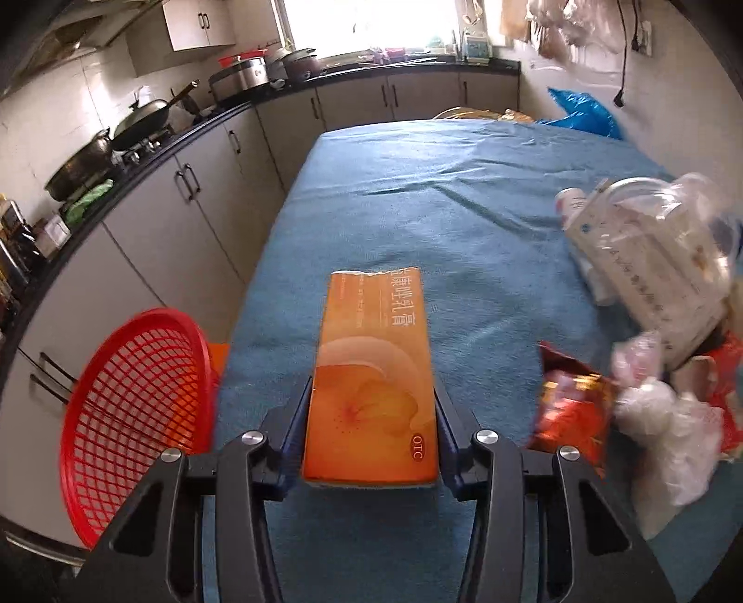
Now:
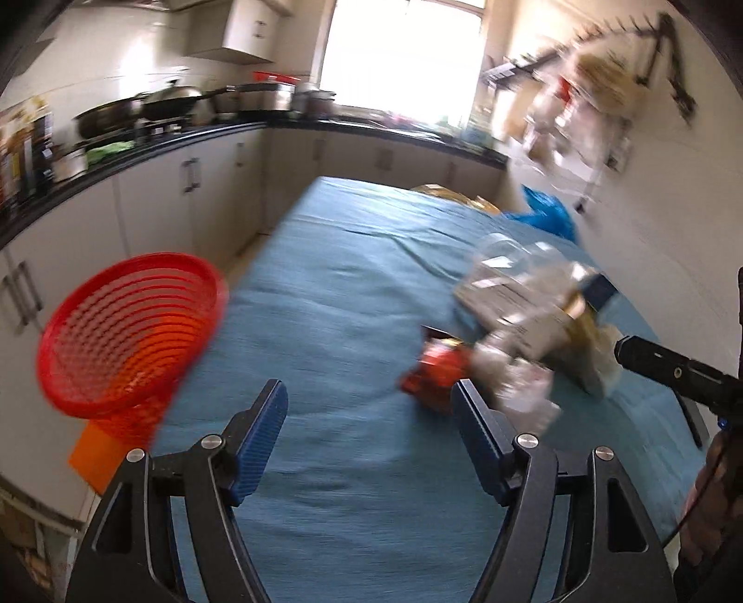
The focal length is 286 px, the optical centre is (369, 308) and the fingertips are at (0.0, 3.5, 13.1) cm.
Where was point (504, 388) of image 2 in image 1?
[671, 456]
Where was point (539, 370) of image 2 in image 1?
[712, 416]
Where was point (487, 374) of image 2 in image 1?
[645, 434]
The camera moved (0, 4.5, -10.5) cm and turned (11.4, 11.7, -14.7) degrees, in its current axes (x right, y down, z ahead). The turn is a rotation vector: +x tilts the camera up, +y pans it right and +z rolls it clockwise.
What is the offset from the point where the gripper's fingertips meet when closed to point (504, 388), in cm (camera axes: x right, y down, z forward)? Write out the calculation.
Match in image 1: (671, 456)
Lens distortion: too large to triangulate
Depth by eye ≈ 15.6 cm
Right of the camera ≈ 8.3 cm
Down from the camera ≈ 4.9 cm
From the fingertips = (right, down, depth) - fingertips = (8.3, 4.9, 15.6) - (0.0, 3.5, 13.1) = (8.3, 1.4, 2.5) cm
Would closing now pinch that exact spot? no
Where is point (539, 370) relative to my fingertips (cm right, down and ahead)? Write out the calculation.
Match in image 1: (712, 416)
Lens distortion: too large to triangulate
Depth by eye ≈ 16.1 cm
Right of the camera ≈ 11.2 cm
Down from the camera ≈ 4.1 cm
From the fingertips = (right, down, depth) - fingertips = (11.2, 4.1, 16.1) - (0.0, 3.5, 13.1) = (11.2, 0.6, 3.0) cm
Would closing now pinch that exact spot? no
